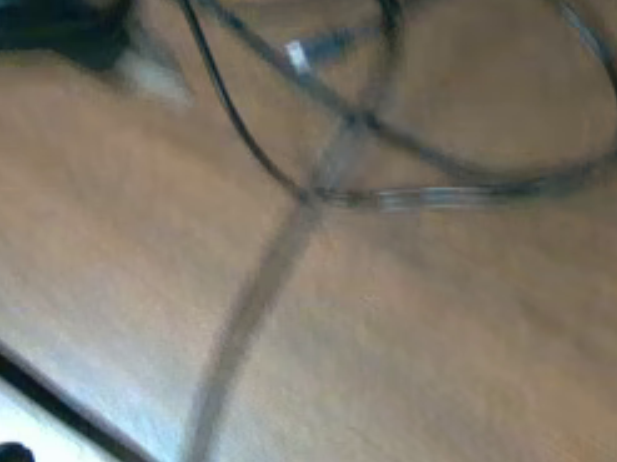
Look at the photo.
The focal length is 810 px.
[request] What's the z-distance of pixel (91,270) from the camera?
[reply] Estimated at 37.3 centimetres.
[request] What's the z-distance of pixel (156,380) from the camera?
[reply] Estimated at 33.4 centimetres.
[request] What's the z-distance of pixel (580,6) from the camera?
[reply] Estimated at 29.5 centimetres.
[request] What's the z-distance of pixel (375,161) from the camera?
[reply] Estimated at 31.7 centimetres.
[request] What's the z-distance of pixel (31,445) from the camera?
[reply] Estimated at 35.5 centimetres.
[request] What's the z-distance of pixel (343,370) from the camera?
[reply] Estimated at 29.4 centimetres.
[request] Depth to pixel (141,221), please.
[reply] The depth is 36.8 centimetres.
